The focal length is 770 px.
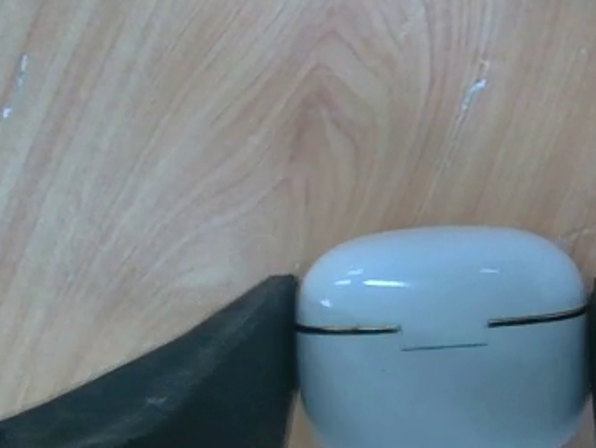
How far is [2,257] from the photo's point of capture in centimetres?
16.6

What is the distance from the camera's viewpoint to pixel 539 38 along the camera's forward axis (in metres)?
0.143

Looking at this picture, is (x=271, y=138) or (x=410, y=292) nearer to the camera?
(x=410, y=292)

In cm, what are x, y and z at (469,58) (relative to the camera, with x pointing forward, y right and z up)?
(14.6, 3.3, 3.2)

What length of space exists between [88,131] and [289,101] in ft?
0.129

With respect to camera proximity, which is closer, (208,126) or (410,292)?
(410,292)

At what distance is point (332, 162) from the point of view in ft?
0.501

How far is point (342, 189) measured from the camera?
15.3 cm

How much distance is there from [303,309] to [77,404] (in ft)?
0.168

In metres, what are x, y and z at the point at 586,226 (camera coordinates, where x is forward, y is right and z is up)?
(0.146, 0.057, -0.001)

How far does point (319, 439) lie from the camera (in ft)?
0.470

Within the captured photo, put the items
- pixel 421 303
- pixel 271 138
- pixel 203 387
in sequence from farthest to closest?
pixel 271 138 → pixel 421 303 → pixel 203 387

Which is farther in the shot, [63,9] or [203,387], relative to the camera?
[63,9]

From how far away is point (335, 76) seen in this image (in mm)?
151

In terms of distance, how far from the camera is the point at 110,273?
6.40 inches

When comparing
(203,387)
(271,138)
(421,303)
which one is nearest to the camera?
(203,387)

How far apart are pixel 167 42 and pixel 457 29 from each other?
0.183ft

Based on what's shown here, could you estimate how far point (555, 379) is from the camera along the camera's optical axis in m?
0.129

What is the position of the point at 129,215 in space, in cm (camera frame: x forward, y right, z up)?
(16.1, -3.2, 0.2)

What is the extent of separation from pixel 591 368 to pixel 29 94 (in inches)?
4.69

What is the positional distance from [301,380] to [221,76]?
0.060 metres

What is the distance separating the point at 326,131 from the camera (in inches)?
6.00

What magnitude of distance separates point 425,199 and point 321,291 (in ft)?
0.098
